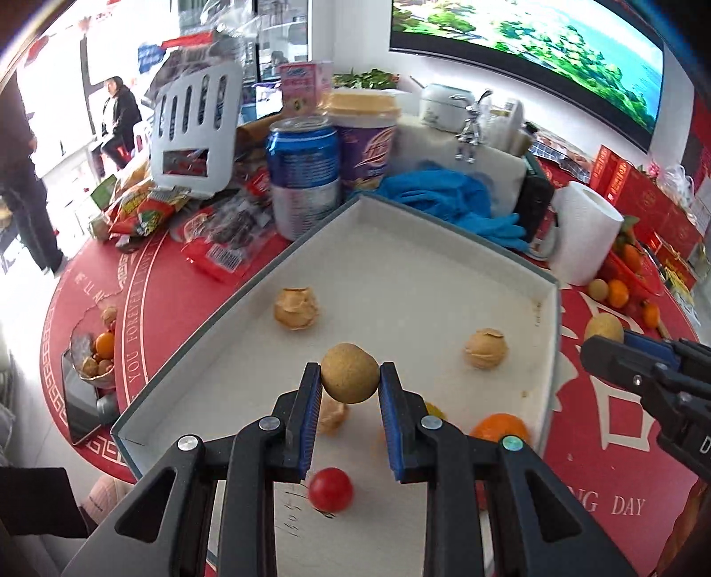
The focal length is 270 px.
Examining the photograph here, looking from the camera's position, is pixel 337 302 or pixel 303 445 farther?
pixel 337 302

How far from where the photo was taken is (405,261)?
227 mm

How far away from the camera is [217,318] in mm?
148

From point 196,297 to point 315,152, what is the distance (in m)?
0.147

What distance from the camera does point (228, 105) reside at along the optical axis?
0.162 meters

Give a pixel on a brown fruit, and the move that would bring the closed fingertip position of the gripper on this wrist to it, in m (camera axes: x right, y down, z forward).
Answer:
(350,372), offset (0.001, -0.006, -0.024)

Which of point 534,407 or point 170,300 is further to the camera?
point 170,300

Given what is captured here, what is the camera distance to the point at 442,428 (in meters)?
0.073

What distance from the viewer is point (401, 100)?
0.811 feet

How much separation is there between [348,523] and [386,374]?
0.276 ft

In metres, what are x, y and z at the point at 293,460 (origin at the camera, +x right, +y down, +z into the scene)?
(-0.015, 0.044, 0.065)

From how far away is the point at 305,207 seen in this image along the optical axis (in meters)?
0.209

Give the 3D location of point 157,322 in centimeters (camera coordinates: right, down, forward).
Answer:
(-15.4, 1.7, 17.9)

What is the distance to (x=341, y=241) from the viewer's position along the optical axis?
9.23 inches

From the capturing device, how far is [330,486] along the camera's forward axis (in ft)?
0.328

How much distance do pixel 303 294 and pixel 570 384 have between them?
21.6 centimetres

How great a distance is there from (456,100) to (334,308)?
21.9 centimetres

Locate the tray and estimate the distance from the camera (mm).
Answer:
(551,310), 172 mm
